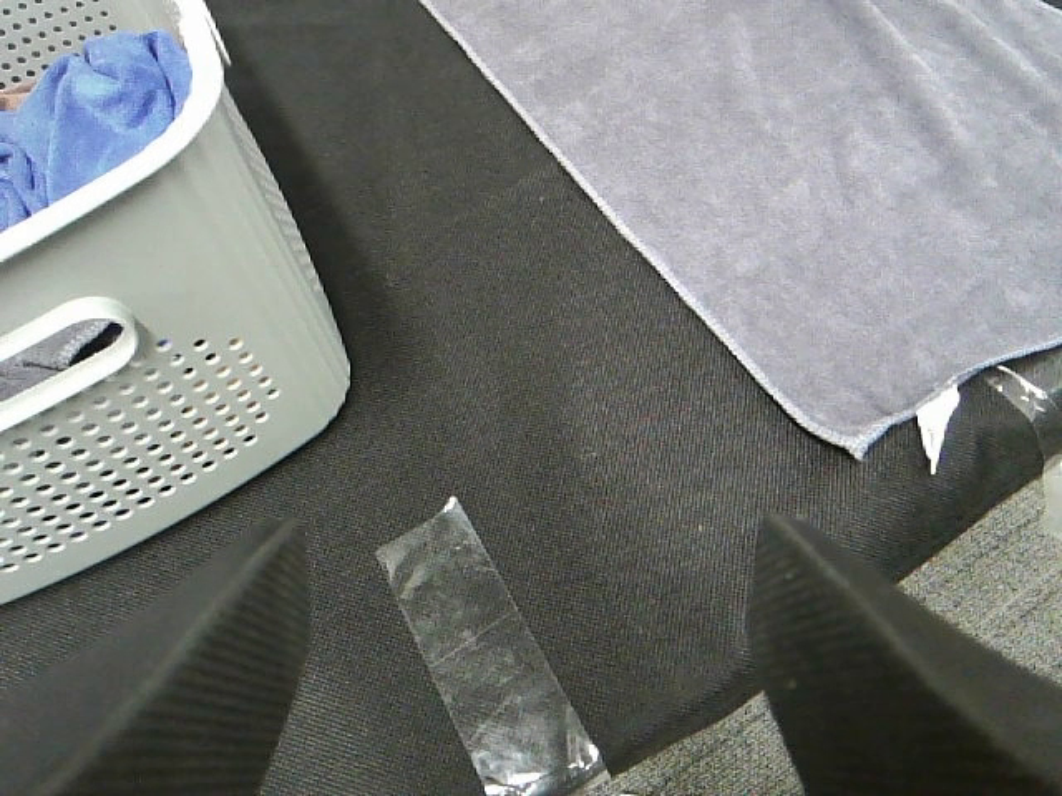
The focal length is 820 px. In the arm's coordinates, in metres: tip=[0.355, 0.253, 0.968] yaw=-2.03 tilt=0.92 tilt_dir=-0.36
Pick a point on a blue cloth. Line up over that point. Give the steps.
Blue cloth: at (102, 103)
Going straight down, the gripper lands at: (591, 758)
Error right in the picture ≈ -0.248 m
Error up in the picture ≈ 0.314 m
Picture right, in the arm's axes = (cos(yaw), sin(yaw)) = (cos(-2.03), sin(-2.03)) = (-0.443, -0.896)
Picture up, in the arm's axes = (-sin(yaw), cos(yaw)) = (0.896, -0.443)
Move = error right * picture right + error up * picture up = -0.248 * (-0.443, -0.896) + 0.314 * (0.896, -0.443) = (0.391, 0.083) m
Goal = tip + move = (0.355, 0.253) + (0.391, 0.083) = (0.746, 0.336) m
Length of the move = sqrt(0.391^2 + 0.083^2) = 0.400 m
Lined up before moving (within 0.02 m)? 0.400 >= 0.02, so no
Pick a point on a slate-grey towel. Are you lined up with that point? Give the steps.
Slate-grey towel: at (835, 169)
Going straight down, the gripper lands at: (591, 758)
Error right in the picture ≈ 0.148 m
Error up in the picture ≈ 0.299 m
Picture right, in the arm's axes = (cos(yaw), sin(yaw)) = (cos(-2.03), sin(-2.03)) = (-0.443, -0.896)
Picture up, in the arm's axes = (-sin(yaw), cos(yaw)) = (0.896, -0.443)
Move = error right * picture right + error up * picture up = 0.148 * (-0.443, -0.896) + 0.299 * (0.896, -0.443) = (0.202, -0.265) m
Goal = tip + move = (0.355, 0.253) + (0.202, -0.265) = (0.557, -0.012) m
Length of the move = sqrt(0.202^2 + (-0.265)^2) = 0.333 m
Lined up (within 0.02 m)? 0.333 >= 0.02, so no
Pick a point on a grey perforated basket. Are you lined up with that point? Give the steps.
Grey perforated basket: at (226, 368)
Going straight down, the gripper lands at: (591, 758)
Error right in the picture ≈ -0.140 m
Error up in the picture ≈ 0.137 m
Picture right, in the arm's axes = (cos(yaw), sin(yaw)) = (cos(-2.03), sin(-2.03)) = (-0.443, -0.896)
Picture up, in the arm's axes = (-sin(yaw), cos(yaw)) = (0.896, -0.443)
Move = error right * picture right + error up * picture up = -0.140 * (-0.443, -0.896) + 0.137 * (0.896, -0.443) = (0.185, 0.065) m
Goal = tip + move = (0.355, 0.253) + (0.185, 0.065) = (0.540, 0.318) m
Length of the move = sqrt(0.185^2 + 0.065^2) = 0.196 m
Lined up (within 0.02 m)? 0.196 >= 0.02, so no
